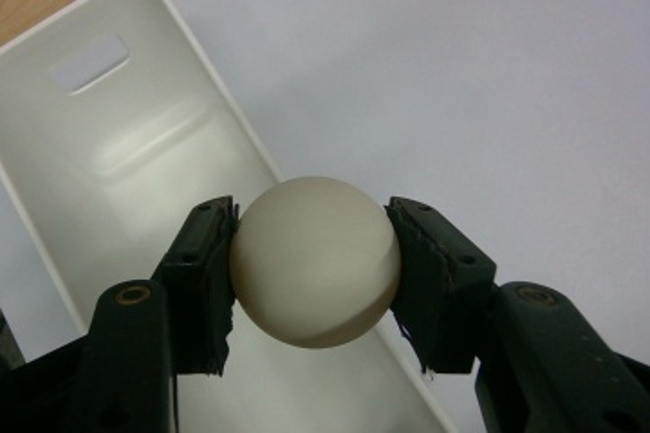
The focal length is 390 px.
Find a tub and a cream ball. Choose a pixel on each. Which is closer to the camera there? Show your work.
Tub: pixel (118, 143), depth ≈ 25.2 cm
Cream ball: pixel (313, 262), depth ≈ 8.6 cm
Comparison: 8.6 < 25.2
Closer to the camera: cream ball
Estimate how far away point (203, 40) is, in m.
0.27
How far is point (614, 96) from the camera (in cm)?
23.3
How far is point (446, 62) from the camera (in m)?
0.25
